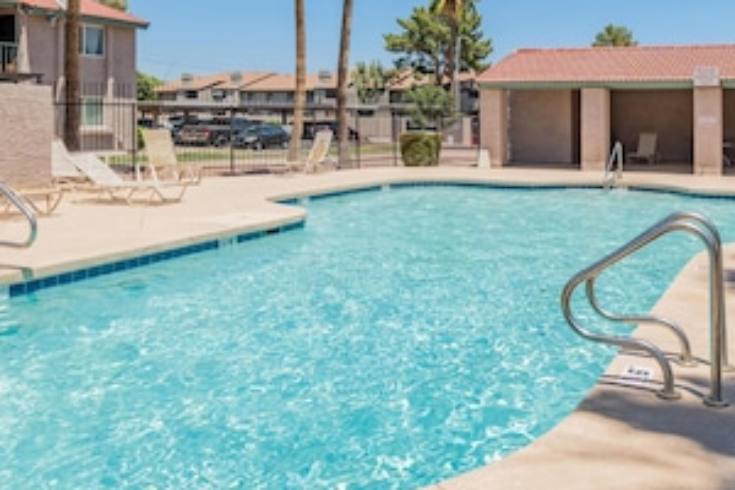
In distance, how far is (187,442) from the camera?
486 centimetres

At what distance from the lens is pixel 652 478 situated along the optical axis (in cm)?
294

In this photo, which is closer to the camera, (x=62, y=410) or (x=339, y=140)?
(x=62, y=410)

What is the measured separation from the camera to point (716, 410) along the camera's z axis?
3.59 meters

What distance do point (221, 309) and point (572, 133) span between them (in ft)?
63.3

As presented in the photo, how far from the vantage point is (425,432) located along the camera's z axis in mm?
4892

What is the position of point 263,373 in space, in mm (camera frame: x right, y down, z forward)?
(-769, 969, 5965)

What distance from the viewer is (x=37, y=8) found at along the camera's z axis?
88.7 ft

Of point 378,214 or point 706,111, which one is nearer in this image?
point 378,214

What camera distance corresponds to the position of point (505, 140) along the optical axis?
78.2 ft

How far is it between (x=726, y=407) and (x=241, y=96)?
230 feet

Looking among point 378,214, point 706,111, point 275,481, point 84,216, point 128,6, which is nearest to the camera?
point 275,481

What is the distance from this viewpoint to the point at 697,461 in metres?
3.06

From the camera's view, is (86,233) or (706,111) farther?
(706,111)

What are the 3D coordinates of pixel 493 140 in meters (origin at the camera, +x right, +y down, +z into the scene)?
(4.17, -3.43, 23.37)

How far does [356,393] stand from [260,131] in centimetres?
3659

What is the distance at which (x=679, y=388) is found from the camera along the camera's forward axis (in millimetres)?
3913

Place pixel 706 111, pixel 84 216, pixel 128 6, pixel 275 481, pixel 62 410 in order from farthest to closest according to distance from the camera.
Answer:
1. pixel 128 6
2. pixel 706 111
3. pixel 84 216
4. pixel 62 410
5. pixel 275 481

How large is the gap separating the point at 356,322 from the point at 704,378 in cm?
373

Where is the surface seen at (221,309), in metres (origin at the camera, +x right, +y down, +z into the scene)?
(-1.41, 0.62, 7.71)

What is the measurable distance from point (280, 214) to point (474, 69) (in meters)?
43.7

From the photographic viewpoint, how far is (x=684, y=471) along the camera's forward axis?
298cm

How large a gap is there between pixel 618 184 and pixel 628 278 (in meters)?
9.42
